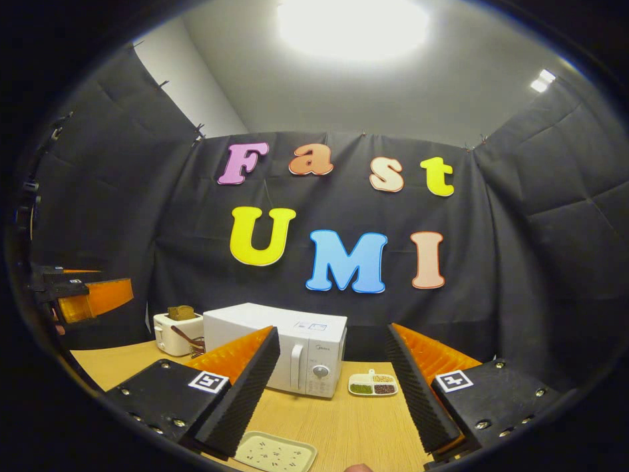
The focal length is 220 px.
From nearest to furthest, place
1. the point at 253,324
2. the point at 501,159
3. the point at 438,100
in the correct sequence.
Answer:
1. the point at 253,324
2. the point at 501,159
3. the point at 438,100

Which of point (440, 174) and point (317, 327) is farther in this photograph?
point (440, 174)

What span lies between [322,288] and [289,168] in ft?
2.428

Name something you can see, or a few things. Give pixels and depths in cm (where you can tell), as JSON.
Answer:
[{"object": "white toaster", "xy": [173, 338], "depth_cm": 50.9}, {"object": "microwave oven", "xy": [313, 352], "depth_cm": 43.5}, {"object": "small divided dish", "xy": [373, 384], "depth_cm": 47.9}, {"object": "pale tray", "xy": [275, 453]}, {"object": "wooden table", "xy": [358, 421]}]

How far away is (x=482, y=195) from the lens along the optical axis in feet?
2.784

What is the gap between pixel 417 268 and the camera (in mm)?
860

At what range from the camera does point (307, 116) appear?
2391 mm

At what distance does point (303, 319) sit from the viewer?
616 millimetres

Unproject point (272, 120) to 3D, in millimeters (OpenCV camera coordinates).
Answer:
(-612, -1799, 2501)

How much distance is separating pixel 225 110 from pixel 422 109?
2463 mm

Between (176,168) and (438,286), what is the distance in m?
1.728

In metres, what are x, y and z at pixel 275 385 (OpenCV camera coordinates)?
(-0.118, 0.451, 0.434)

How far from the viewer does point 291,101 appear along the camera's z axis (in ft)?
7.095

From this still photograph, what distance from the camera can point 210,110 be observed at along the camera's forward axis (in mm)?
1955

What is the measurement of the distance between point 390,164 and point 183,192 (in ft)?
4.041

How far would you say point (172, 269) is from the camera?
95.1 cm

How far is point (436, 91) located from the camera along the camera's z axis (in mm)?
1501

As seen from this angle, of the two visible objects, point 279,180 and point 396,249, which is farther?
point 279,180
